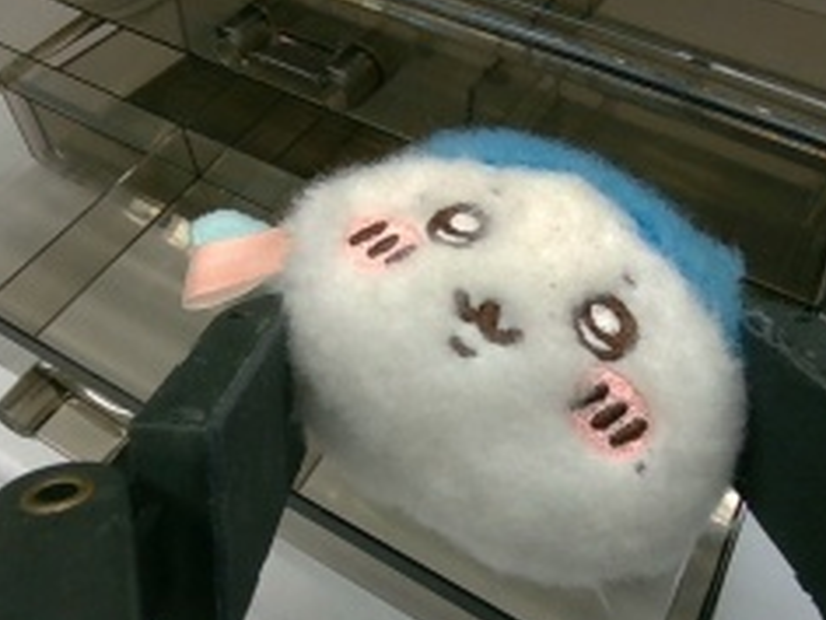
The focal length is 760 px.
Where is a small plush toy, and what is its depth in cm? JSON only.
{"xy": [502, 285], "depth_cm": 7.6}
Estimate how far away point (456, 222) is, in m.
0.078
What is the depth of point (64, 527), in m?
0.059
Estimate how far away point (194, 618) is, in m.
0.068
